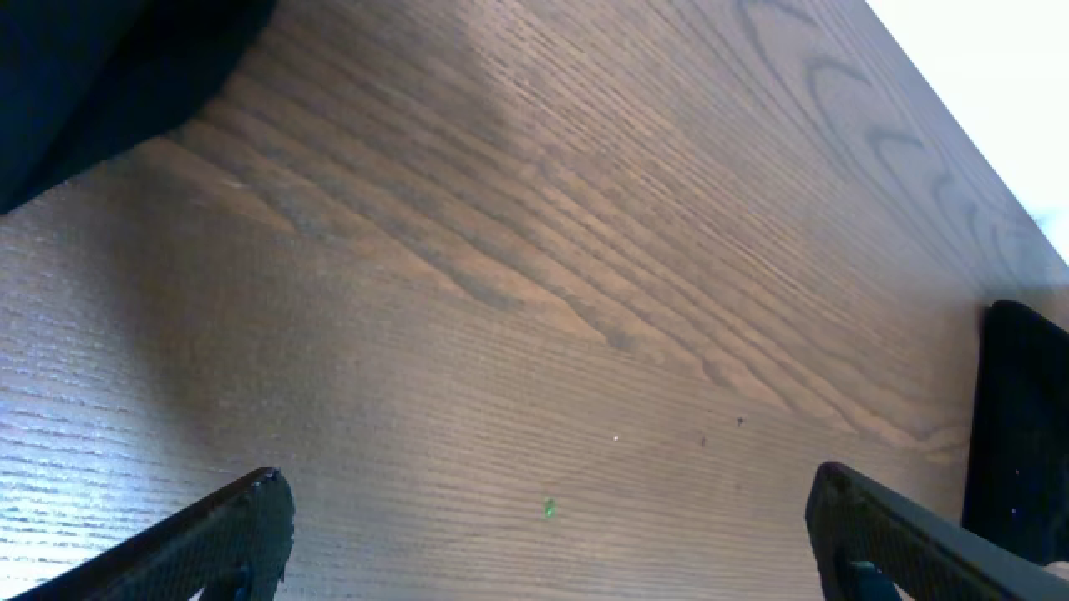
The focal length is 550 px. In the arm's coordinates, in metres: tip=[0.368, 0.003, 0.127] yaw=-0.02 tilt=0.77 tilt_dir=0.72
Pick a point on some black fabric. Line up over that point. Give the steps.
Black fabric: at (79, 97)
Going straight down, the gripper lands at: (325, 395)
Gap right in the picture ≈ -0.072 m
Gap up in the picture ≈ 0.082 m
Picture right, in the arm's axes = (cos(yaw), sin(yaw)) = (cos(-0.02), sin(-0.02)) = (1.000, -0.020)
Picture up, in the arm's axes = (-sin(yaw), cos(yaw)) = (0.020, 1.000)
Move = gap right × picture right + gap up × picture up = -0.072 × (1.000, -0.020) + 0.082 × (0.020, 1.000) = (-0.070, 0.083) m
New position = tip + move = (0.368, 0.003) + (-0.070, 0.083) = (0.298, 0.086) m
Distance to move = √((-0.070)² + 0.083²) = 0.109 m
Lined up before the move (within 0.02 m)? 0.109 ≥ 0.02, so no
